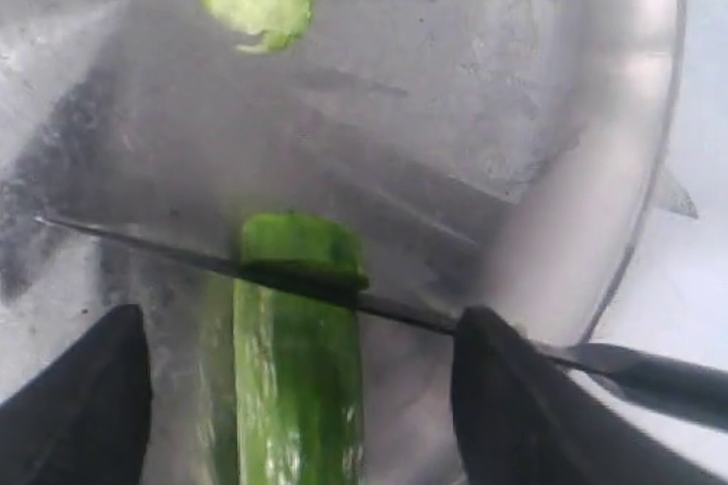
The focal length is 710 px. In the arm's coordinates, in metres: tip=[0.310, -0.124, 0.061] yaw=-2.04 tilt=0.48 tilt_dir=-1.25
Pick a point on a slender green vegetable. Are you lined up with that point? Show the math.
Slender green vegetable: at (297, 403)
Where the gripper would land: (301, 355)
Gap right in the image ≈ -0.002 m
Gap up in the image ≈ -0.008 m
Image right, in the arm's axes = (cos(yaw), sin(yaw)) = (cos(-2.04), sin(-2.04)) = (-0.452, -0.892)
Image up, in the arm's axes = (-sin(yaw), cos(yaw)) = (0.892, -0.452)
Move = gap right × image right + gap up × image up = -0.002 × (-0.452, -0.892) + (-0.008) × (0.892, -0.452) = (-0.006, 0.005) m
New position = tip + move = (0.310, -0.124) + (-0.006, 0.005) = (0.304, -0.119) m
Length of the move = √((-0.006)² + 0.005²) = 0.008 m
Lined up (within 0.02 m)? 0.008 < 0.02, so yes
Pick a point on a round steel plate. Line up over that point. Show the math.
Round steel plate: at (556, 70)
Where the gripper would land: (301, 355)
Gap right in the image ≈ 0.081 m
Gap up in the image ≈ 0.055 m
Image right, in the arm's axes = (cos(yaw), sin(yaw)) = (cos(-2.04), sin(-2.04)) = (-0.452, -0.892)
Image up, in the arm's axes = (-sin(yaw), cos(yaw)) = (0.892, -0.452)
Move = gap right × image right + gap up × image up = 0.081 × (-0.452, -0.892) + 0.055 × (0.892, -0.452) = (0.012, -0.097) m
New position = tip + move = (0.310, -0.124) + (0.012, -0.097) = (0.322, -0.221) m
Length of the move = √(0.012² + (-0.097)²) = 0.098 m
Already lined up (within 0.02 m)? 0.098 ≥ 0.02, so no
